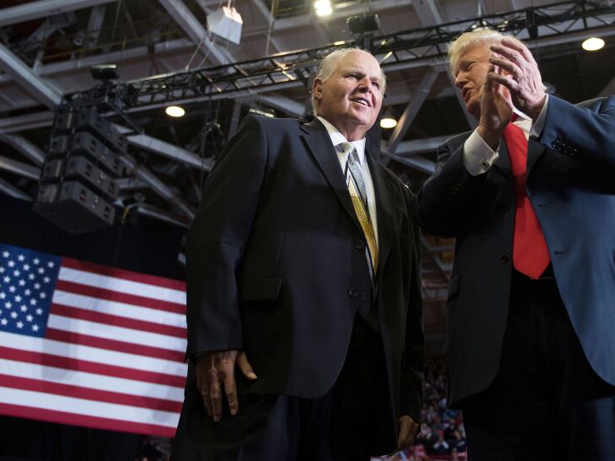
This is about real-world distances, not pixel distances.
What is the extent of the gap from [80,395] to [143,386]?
0.65 metres

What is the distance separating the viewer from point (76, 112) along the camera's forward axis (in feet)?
26.2

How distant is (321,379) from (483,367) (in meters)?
0.36

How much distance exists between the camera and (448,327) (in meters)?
1.65

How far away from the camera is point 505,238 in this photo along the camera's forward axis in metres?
1.57

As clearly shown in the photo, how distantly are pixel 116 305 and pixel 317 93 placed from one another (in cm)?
610

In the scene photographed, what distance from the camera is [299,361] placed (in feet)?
4.97

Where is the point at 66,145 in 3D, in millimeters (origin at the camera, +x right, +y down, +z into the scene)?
(-2766, -983, 7842)

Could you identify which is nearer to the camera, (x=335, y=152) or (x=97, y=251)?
(x=335, y=152)

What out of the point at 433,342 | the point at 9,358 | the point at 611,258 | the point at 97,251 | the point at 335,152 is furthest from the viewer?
the point at 433,342

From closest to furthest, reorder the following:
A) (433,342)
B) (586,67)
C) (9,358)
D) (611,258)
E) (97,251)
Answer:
1. (611,258)
2. (9,358)
3. (586,67)
4. (97,251)
5. (433,342)

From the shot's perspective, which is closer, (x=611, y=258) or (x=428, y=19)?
(x=611, y=258)

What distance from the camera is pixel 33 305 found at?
302 inches

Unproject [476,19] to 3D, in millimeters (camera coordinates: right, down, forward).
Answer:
(1629, -2034, 6508)

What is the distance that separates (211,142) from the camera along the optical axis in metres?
10.3

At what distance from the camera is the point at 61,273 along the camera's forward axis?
26.2 ft

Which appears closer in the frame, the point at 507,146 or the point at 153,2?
the point at 507,146

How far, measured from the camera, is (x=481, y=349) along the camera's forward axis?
4.92ft

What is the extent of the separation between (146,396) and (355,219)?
617cm

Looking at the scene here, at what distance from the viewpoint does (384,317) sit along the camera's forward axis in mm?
1685

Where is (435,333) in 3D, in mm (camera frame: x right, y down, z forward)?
(3364, 2724, 17844)

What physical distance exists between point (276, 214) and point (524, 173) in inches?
24.4

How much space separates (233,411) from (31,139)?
1124cm
